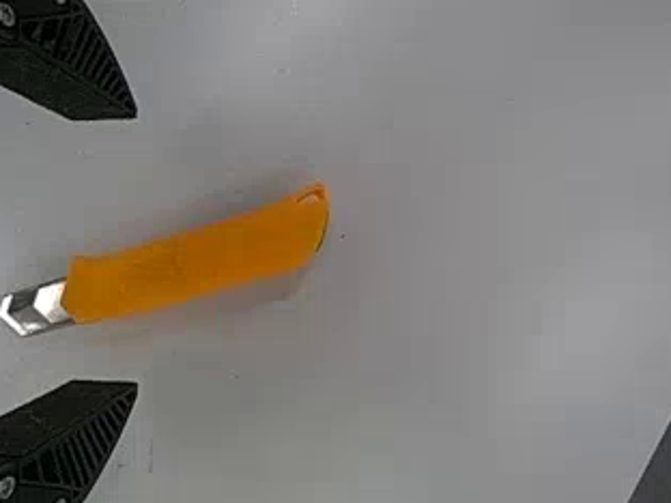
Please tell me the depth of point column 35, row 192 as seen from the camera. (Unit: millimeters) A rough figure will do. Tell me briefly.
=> Roughly 206mm.
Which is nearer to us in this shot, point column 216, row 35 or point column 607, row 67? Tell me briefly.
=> Pretty sure it's point column 216, row 35.
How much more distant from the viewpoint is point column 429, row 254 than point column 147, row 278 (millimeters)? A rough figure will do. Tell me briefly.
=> The gap is 66mm.
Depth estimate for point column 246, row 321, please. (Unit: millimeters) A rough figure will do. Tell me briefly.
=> The camera is 227mm from point column 246, row 321.
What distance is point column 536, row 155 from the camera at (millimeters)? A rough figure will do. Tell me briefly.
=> Roughly 302mm from the viewpoint.
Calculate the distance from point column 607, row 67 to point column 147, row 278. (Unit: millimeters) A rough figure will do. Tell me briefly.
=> roughly 336mm
